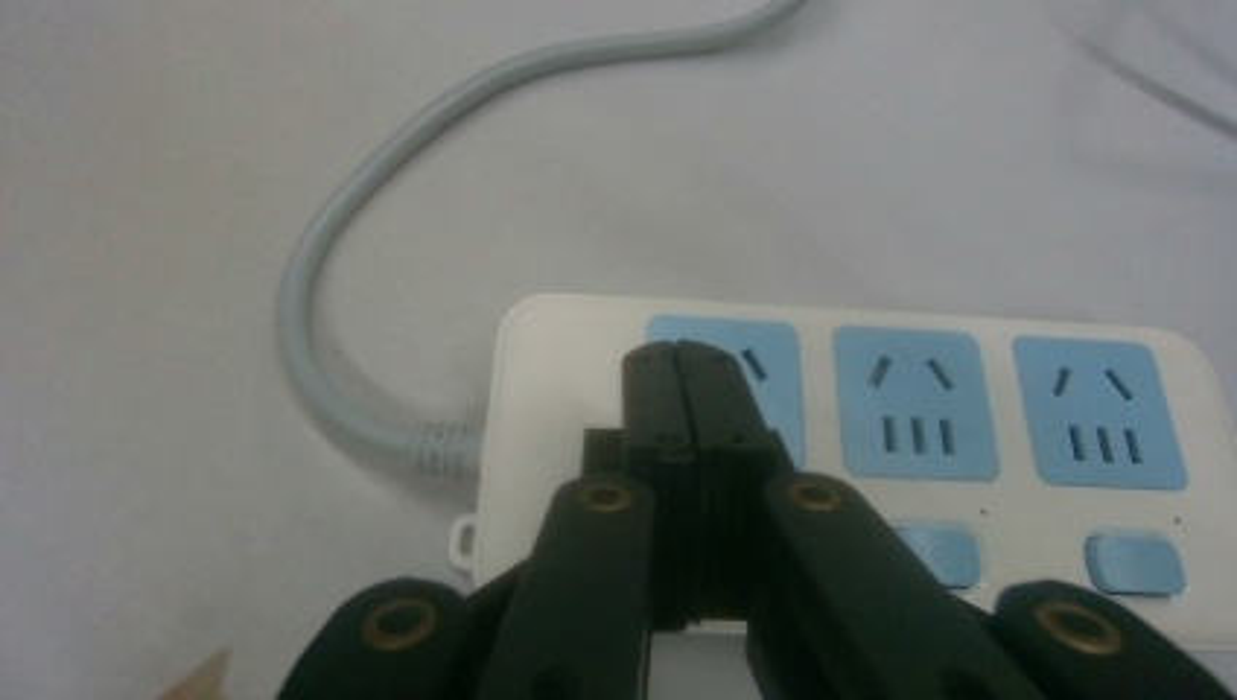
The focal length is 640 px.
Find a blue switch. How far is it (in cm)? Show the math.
Location: (1136, 567)
Opposite edges: (1089, 565), (1183, 565)
Apparent span = 1183 - 1089 = 94 px
Actual span ≈ 1.9 cm
Depth = focal length × actual span / apparent span = 640 × 1.9 / 94 = 12.9 cm
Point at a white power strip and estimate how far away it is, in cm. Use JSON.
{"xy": [1028, 438], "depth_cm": 13.5}
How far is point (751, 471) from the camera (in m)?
0.077
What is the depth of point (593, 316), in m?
0.140
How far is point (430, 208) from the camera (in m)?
0.179
